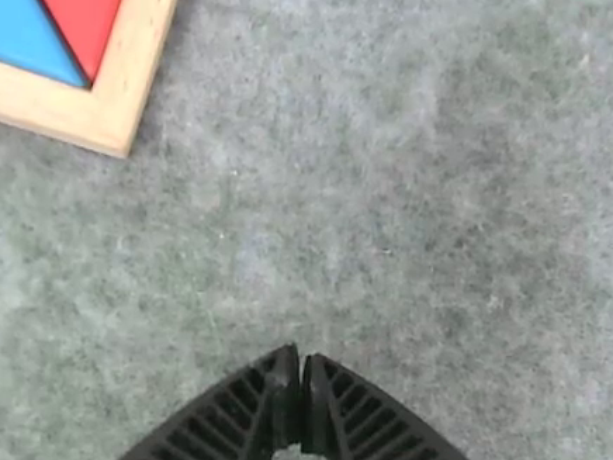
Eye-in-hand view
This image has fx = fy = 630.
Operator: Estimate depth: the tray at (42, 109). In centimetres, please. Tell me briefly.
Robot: It's roughly 12.8 cm from the lens.
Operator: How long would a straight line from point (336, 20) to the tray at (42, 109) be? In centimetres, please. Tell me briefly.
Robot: About 6.8 cm apart.
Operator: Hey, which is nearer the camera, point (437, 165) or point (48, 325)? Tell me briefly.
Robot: That would be point (48, 325).
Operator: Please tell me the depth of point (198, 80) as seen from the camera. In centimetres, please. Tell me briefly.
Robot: Maybe 14.4 cm.
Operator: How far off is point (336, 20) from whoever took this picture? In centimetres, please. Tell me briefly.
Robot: About 15.3 cm from the camera.
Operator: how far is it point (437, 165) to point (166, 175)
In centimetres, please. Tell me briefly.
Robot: Roughly 6.3 cm.
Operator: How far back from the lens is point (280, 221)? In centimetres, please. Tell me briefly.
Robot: It's roughly 14.2 cm from the lens.
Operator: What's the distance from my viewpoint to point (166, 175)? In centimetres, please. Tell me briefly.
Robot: I'd say 13.9 cm.
